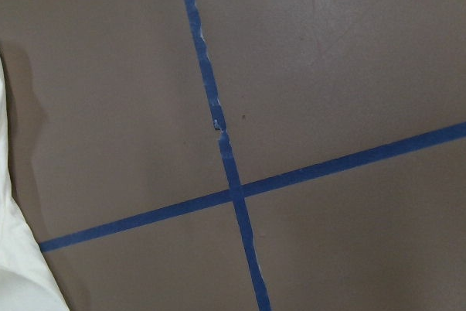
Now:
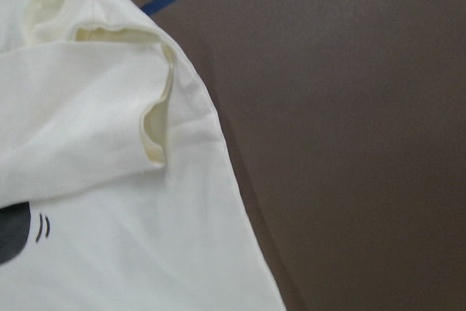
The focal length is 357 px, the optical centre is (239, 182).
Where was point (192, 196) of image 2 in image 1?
out of view
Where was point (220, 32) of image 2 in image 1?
[96, 286]
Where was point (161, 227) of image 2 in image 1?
out of view
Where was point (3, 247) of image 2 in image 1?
out of view
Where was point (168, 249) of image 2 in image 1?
out of view
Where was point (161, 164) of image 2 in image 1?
out of view
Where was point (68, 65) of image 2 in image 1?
out of view
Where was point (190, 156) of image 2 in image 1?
out of view
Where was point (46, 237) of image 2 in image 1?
out of view
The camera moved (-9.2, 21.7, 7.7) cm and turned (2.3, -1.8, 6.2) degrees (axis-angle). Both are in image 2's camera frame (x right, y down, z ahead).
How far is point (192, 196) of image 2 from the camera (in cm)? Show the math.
In image 1: out of view, so can't triangulate
Depth by eye ≈ 23.5 cm
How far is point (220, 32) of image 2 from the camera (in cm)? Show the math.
In image 1: (96, 286)
Lens distortion: small
Without the rotation = (96, 286) rotated by (-2.3, 1.8, -6.2) degrees = (120, 315)
Parallax in y = 315 - 32 = 283 px
Pixels from centre = 315 - 182 = 133 px
Depth = (focal length × move down - pixels from centre × move ahead) / parallax = (357 × 21.7 - 133 × 7.7) / 283 = (7746.9 - 1024.1) / 283 = 6722.8 / 283 = 23.8 cm
